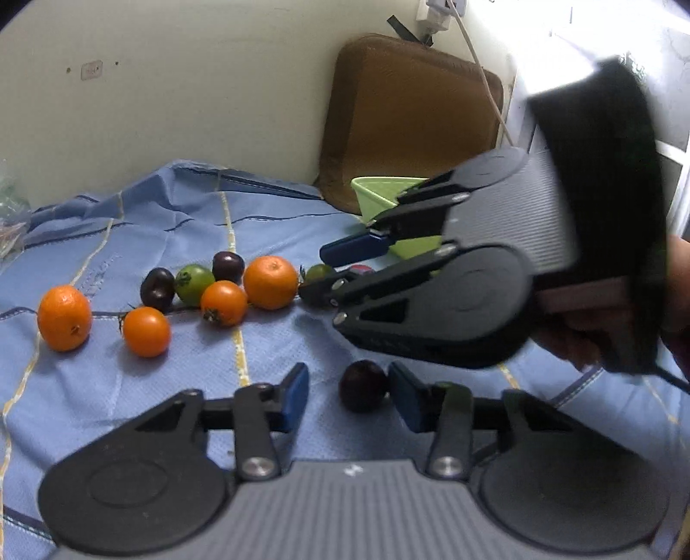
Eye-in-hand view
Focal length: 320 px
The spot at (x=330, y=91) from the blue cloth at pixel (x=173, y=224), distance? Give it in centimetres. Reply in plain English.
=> The real-world distance between the spot at (x=330, y=91) and the blue cloth at pixel (x=173, y=224) is approximately 29.7 cm.
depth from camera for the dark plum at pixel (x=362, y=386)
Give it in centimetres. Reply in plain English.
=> In this image, the depth of the dark plum at pixel (x=362, y=386) is roughly 14.6 cm.
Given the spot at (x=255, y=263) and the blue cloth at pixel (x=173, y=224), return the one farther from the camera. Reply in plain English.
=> Of the pair the spot at (x=255, y=263) and the blue cloth at pixel (x=173, y=224), the one farther out is the blue cloth at pixel (x=173, y=224).
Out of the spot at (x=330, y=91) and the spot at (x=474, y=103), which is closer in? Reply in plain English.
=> Between the spot at (x=330, y=91) and the spot at (x=474, y=103), the lens is nearest to the spot at (x=330, y=91).
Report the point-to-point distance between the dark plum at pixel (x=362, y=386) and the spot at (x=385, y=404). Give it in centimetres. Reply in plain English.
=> Measured point to point, the dark plum at pixel (x=362, y=386) and the spot at (x=385, y=404) are 2.5 cm apart.
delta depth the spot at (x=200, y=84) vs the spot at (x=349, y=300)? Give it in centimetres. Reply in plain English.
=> The additional distance from the camera to the spot at (x=200, y=84), beyond the spot at (x=349, y=300), is 17.8 cm.
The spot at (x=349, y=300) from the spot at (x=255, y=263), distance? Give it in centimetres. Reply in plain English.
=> In the real scene, the spot at (x=349, y=300) and the spot at (x=255, y=263) are separated by 8.9 cm, point to point.
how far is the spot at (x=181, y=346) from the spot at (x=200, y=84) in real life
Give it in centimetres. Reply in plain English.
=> The spot at (x=181, y=346) lies at a distance from the spot at (x=200, y=84) of about 36.7 cm.
